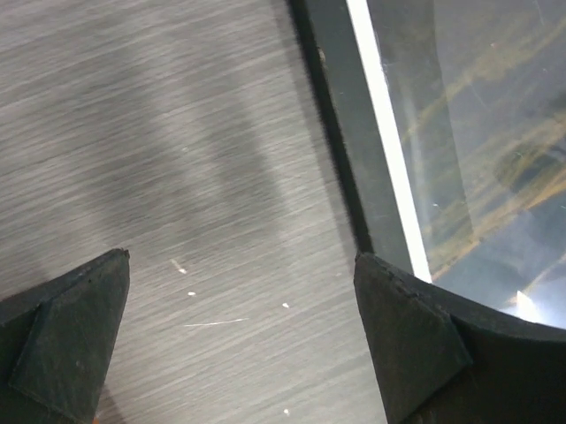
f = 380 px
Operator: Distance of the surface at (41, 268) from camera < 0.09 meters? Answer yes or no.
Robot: no
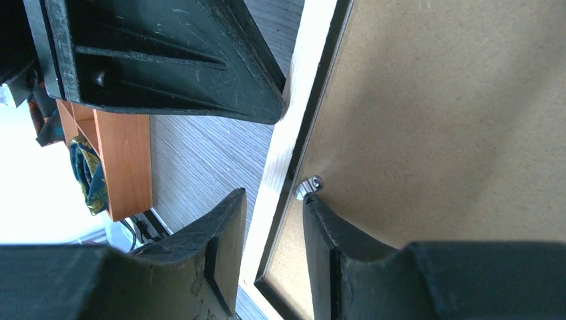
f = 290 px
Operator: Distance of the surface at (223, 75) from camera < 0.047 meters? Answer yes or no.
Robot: no
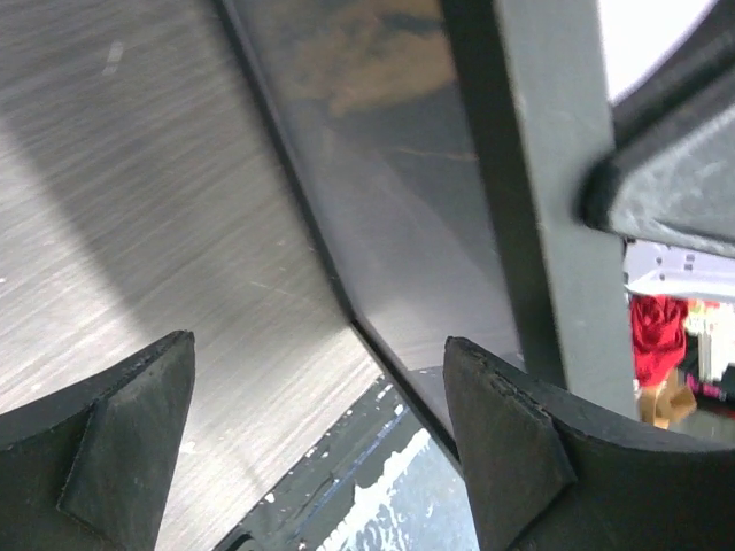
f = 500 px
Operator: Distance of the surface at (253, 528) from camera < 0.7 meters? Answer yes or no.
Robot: yes
